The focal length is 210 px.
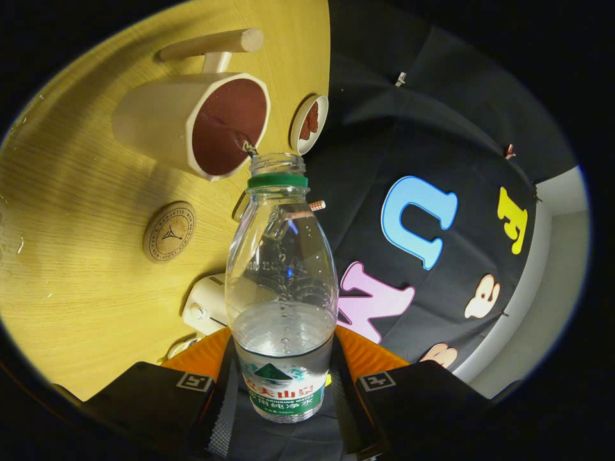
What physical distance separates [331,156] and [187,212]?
58.8cm

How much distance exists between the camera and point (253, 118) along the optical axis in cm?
12.4

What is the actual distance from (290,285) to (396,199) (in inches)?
26.97

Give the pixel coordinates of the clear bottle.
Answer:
[282,288]

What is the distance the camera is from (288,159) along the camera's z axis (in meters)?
0.099

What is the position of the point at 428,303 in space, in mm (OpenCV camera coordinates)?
(471, 309, 658)

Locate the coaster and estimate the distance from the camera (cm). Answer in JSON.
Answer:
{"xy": [169, 232], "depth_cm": 22.0}

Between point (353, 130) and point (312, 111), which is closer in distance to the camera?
point (312, 111)

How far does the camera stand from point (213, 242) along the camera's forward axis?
35.7 cm

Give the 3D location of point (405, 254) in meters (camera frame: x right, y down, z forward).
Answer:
(0.341, 0.091, 0.665)

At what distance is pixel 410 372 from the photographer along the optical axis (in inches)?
2.44

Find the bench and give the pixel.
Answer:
(76, 275)

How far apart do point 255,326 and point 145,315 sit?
0.275m

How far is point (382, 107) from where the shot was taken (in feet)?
2.316

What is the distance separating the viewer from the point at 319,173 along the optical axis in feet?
2.285

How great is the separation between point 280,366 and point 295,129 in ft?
1.593

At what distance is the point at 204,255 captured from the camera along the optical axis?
1.130 ft

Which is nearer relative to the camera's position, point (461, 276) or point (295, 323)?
point (295, 323)

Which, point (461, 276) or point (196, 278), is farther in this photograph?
point (461, 276)

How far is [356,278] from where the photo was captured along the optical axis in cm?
66.0
